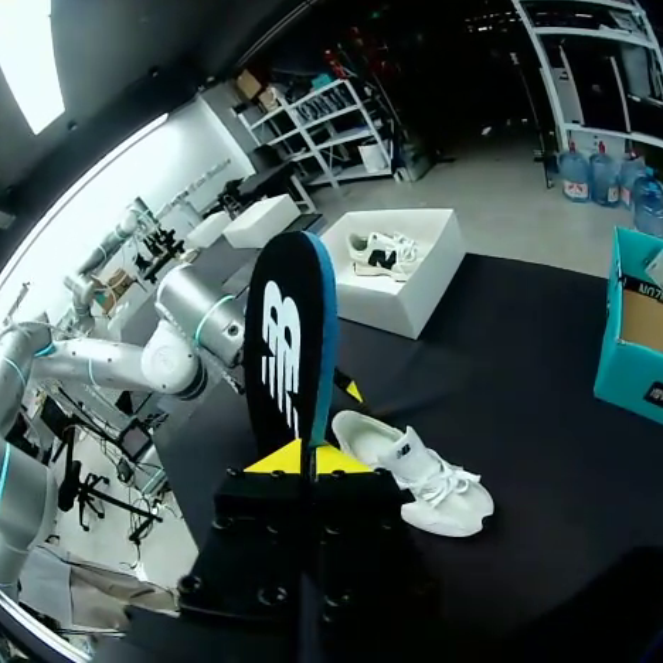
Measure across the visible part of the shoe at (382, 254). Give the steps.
True size ≈ 11.0 cm
Edge pixels: (381, 274), (384, 234)
Size in pixels = √((384 − 381)² + (274 − 234)²) = 40 px
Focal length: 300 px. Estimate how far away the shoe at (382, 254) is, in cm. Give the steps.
Depth = focal length × true size ÷ size in pixels = 300 × 11.0 ÷ 40 = 82.5 cm
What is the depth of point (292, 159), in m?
4.025
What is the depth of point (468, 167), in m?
2.553
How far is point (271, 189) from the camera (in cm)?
332.5
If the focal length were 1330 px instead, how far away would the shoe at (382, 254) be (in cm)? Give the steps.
Depth = focal length × true size ÷ size in pixels = 1330 × 11.0 ÷ 40 = 365.8 cm
